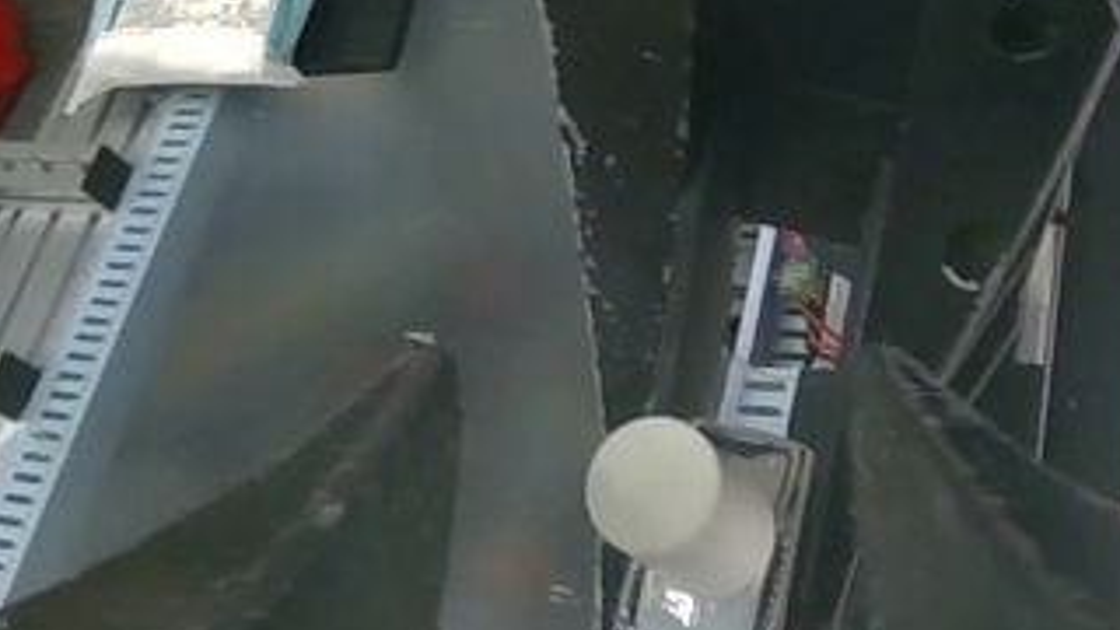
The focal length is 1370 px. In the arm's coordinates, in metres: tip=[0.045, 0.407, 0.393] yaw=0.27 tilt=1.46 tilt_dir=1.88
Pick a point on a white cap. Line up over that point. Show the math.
White cap: at (666, 502)
Spot straight below the gripper: (687, 430)
Error right in the image ≈ -0.002 m
Error up in the image ≈ -0.008 m
Image right, in the arm's axes = (cos(yaw), sin(yaw)) = (cos(0.27), sin(0.27)) = (0.964, 0.267)
Image up, in the arm's axes = (-sin(yaw), cos(yaw)) = (-0.267, 0.964)
Move = error right * image right + error up * image up = -0.002 * (0.964, 0.267) + (-0.008) * (-0.267, 0.964) = (0.000, -0.008) m
New position = tip + move = (0.045, 0.407) + (0.000, -0.008) = (0.045, 0.399) m
Length of the move = sqrt(0.000^2 + (-0.008)^2) = 0.008 m
Lined up already (within 0.02 m)? 0.008 < 0.02, so yes
